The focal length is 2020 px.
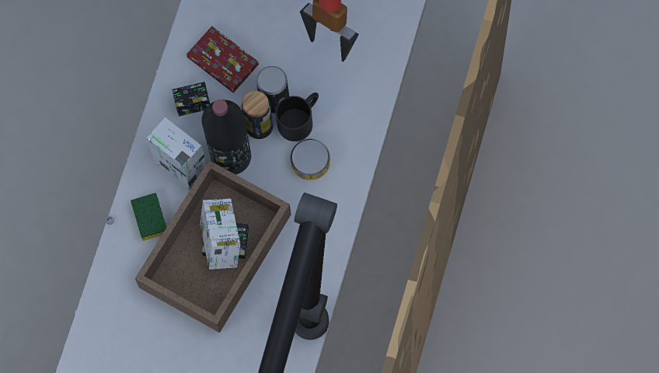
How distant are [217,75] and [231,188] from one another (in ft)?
0.840

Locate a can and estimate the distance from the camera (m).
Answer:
[310, 159], 4.339 m

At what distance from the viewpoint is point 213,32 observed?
4.451 metres

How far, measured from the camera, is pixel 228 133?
13.578 ft

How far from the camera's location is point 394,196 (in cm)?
514.9

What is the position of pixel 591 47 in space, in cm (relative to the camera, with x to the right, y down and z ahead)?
(68.2, -36.3, 526.1)

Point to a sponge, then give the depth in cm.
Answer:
[148, 216], 431.7 cm

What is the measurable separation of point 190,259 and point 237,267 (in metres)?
0.102

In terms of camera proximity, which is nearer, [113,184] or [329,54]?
[329,54]

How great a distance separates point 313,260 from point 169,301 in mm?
583

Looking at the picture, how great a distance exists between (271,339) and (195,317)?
1.725ft

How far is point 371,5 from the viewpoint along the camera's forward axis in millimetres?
4483

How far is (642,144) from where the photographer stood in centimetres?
517.5

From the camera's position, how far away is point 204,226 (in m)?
4.249

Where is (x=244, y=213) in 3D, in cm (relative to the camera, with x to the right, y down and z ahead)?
(-18.3, 5.8, 433.9)

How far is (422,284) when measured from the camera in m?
4.233

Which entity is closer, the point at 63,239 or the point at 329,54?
the point at 329,54

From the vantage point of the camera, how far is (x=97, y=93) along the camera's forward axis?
17.250ft
